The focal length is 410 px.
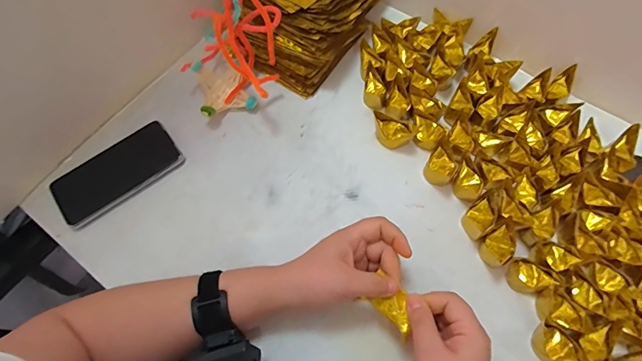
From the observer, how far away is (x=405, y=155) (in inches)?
20.96

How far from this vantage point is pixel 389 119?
533 millimetres

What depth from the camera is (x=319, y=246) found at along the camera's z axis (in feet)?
1.35

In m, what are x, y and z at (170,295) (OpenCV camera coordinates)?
(-0.152, 0.116, 0.411)

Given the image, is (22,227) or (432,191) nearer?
(432,191)

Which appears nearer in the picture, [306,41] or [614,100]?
[306,41]

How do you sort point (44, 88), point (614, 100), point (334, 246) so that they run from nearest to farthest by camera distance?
point (334, 246)
point (44, 88)
point (614, 100)

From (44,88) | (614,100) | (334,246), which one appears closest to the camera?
(334,246)

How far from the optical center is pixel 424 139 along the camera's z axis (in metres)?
0.52

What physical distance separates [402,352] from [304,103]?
343mm

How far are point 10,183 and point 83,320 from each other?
233 millimetres

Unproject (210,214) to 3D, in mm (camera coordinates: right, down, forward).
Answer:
(-138, 43, 507)

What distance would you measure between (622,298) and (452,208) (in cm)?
19.3

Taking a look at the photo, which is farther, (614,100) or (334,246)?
(614,100)

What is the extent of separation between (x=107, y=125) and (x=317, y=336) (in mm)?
407

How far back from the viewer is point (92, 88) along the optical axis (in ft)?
1.72

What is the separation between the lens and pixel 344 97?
1.875ft

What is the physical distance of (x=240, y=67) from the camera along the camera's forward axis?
521mm

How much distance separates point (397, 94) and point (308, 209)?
194 mm

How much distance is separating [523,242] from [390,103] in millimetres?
236

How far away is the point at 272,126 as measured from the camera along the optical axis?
56.4cm

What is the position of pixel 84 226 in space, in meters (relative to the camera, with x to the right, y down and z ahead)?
(-0.295, 0.057, 0.509)

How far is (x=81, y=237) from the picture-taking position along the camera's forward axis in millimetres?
507
